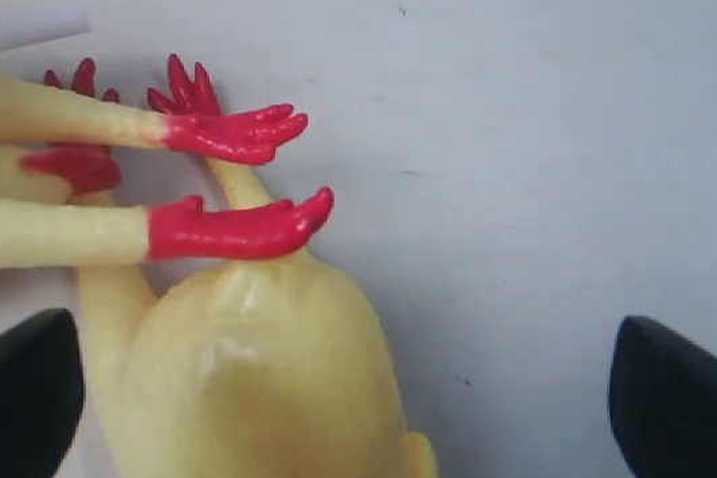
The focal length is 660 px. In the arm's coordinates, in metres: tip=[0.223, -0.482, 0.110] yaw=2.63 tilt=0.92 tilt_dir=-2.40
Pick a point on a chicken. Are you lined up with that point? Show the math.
Chicken: at (245, 387)
Spot straight below the gripper: (264, 408)
Offset right in the image ≈ -0.005 m
Offset up in the image ≈ 0.004 m
Image right, in the arm's axes = (cos(yaw), sin(yaw)) = (cos(2.63), sin(2.63)) = (-0.872, 0.490)
Image up, in the arm's axes = (-sin(yaw), cos(yaw)) = (-0.490, -0.872)
Move = offset right × image right + offset up × image up = -0.005 × (-0.872, 0.490) + 0.004 × (-0.490, -0.872) = (0.002, -0.006) m
Goal = tip + move = (0.223, -0.482) + (0.002, -0.006) = (0.225, -0.488) m
Distance to move = √(0.002² + (-0.006)²) = 0.006 m
Lined up (within 0.02 m)? 0.006 < 0.02, so yes
